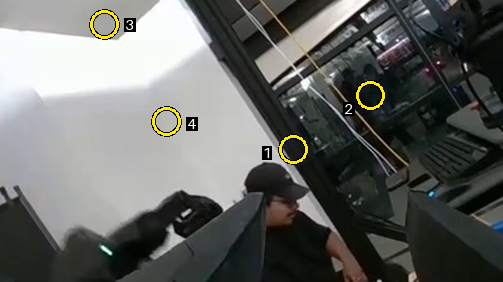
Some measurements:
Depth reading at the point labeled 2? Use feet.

roughly 11.4ft

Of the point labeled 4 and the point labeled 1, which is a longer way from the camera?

the point labeled 4

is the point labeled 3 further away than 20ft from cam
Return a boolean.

false

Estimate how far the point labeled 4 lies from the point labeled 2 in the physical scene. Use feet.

roughly 6.1ft

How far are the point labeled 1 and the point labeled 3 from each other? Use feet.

roughly 10.4ft

